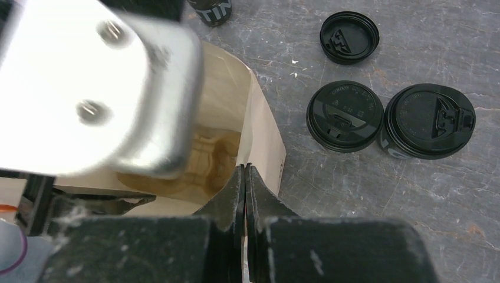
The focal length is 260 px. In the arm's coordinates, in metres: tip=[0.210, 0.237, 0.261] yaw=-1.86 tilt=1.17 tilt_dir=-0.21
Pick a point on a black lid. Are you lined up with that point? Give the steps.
Black lid: at (344, 119)
Going straight down, the gripper lands at: (246, 170)
Gap right in the image ≈ 0.087 m
Gap up in the image ≈ 0.081 m
Image right, in the arm's axes = (cos(yaw), sin(yaw)) = (cos(-1.86), sin(-1.86)) = (-0.285, -0.958)
Image up, in the arm's axes = (-sin(yaw), cos(yaw)) = (0.958, -0.285)
Move = gap right × image right + gap up × image up = 0.087 × (-0.285, -0.958) + 0.081 × (0.958, -0.285) = (0.053, -0.106) m
New position = tip + move = (0.210, 0.237) + (0.053, -0.106) = (0.263, 0.131) m
Distance to move = √(0.053² + (-0.106)²) = 0.119 m
Lined up (within 0.02 m)? 0.119 ≥ 0.02, so no
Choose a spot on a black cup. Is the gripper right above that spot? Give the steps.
Black cup: at (429, 119)
Going straight down, the gripper lands at: (246, 170)
Gap right in the image ≈ 0.179 m
Gap up in the image ≈ 0.076 m
Image right, in the arm's axes = (cos(yaw), sin(yaw)) = (cos(-1.86), sin(-1.86)) = (-0.285, -0.958)
Image up, in the arm's axes = (-sin(yaw), cos(yaw)) = (0.958, -0.285)
Move = gap right × image right + gap up × image up = 0.179 × (-0.285, -0.958) + 0.076 × (0.958, -0.285) = (0.022, -0.193) m
New position = tip + move = (0.210, 0.237) + (0.022, -0.193) = (0.232, 0.044) m
Distance to move = √(0.022² + (-0.193)²) = 0.194 m
Lined up (within 0.02 m)? 0.194 ≥ 0.02, so no
